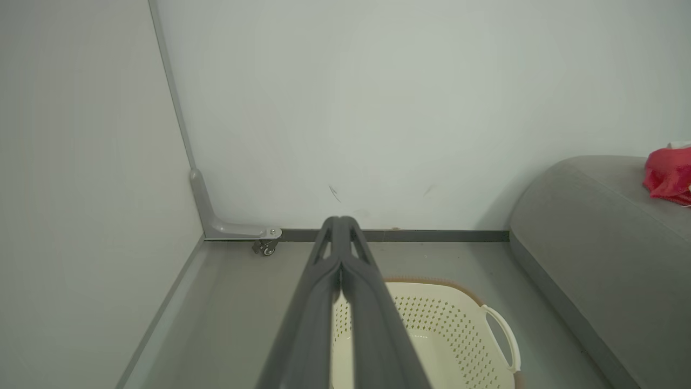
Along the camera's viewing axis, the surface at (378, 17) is 488 mm out.
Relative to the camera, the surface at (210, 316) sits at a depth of 570 mm.
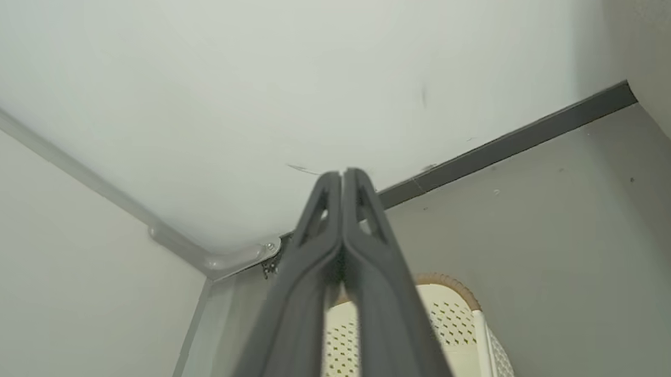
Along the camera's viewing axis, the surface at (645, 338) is 446 mm out.
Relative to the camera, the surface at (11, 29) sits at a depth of 581 mm.
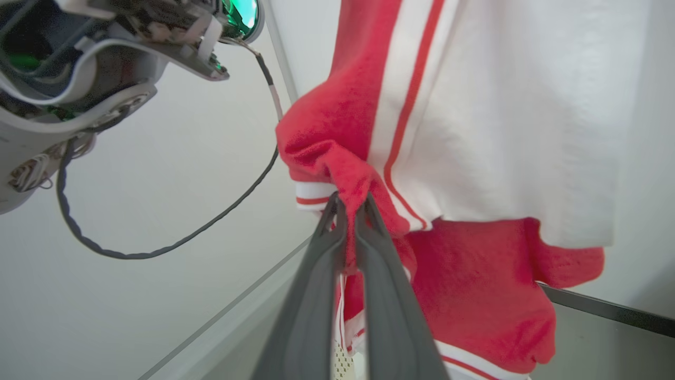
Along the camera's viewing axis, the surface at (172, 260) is 572 mm out.
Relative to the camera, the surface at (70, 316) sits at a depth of 480 mm.
